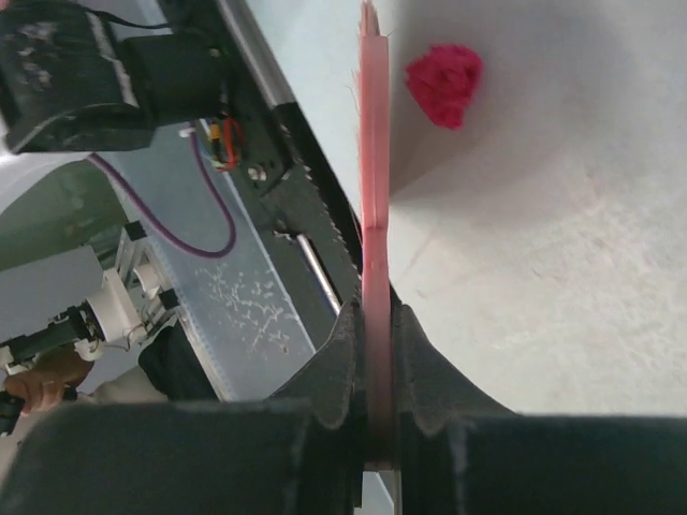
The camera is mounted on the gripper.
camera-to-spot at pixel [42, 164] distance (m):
0.347
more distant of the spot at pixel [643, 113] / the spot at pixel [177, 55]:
spot at pixel [177, 55]
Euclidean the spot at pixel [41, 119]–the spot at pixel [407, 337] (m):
0.275
